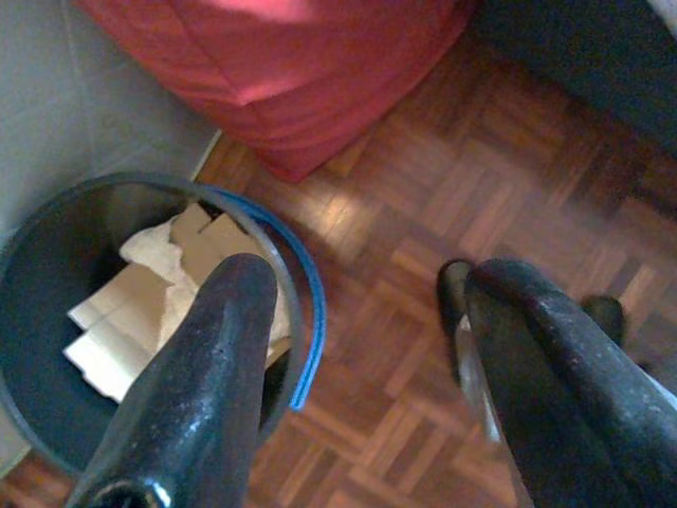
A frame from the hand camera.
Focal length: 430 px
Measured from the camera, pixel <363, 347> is six hundred thirty-seven millimetres away.
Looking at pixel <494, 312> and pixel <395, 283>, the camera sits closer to pixel <494, 312>.
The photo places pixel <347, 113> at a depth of five hundred eighteen millimetres.
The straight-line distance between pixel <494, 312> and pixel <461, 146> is five hundred ninety-eight millimetres.
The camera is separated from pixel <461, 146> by six hundred thirty-eight millimetres.
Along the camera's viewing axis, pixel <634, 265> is six hundred forty-one millimetres out.
